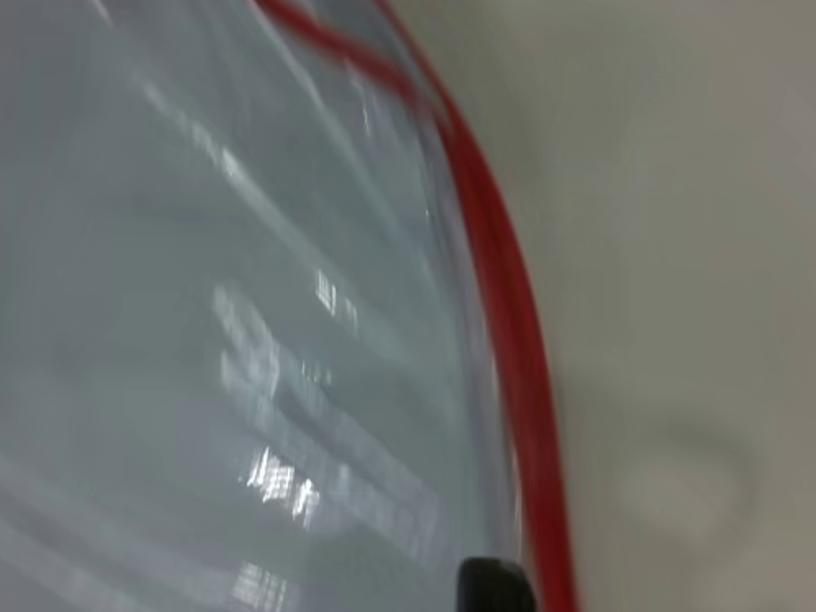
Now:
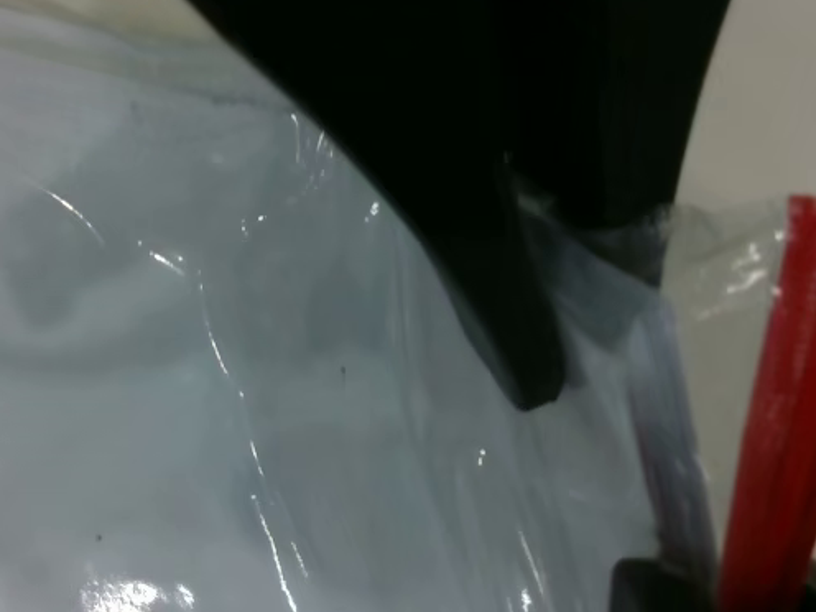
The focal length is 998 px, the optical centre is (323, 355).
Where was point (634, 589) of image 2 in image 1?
on the gripper
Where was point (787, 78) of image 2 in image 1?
out of view
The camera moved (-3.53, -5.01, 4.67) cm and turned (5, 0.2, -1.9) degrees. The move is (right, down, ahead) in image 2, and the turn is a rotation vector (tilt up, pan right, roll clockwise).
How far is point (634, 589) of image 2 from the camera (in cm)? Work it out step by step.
Same point in image 1: it moves with the camera, so can't triangulate
Depth: about 11.5 cm
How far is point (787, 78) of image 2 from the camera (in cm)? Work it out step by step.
Same point in image 1: out of view, so can't triangulate
Depth: about 26.0 cm
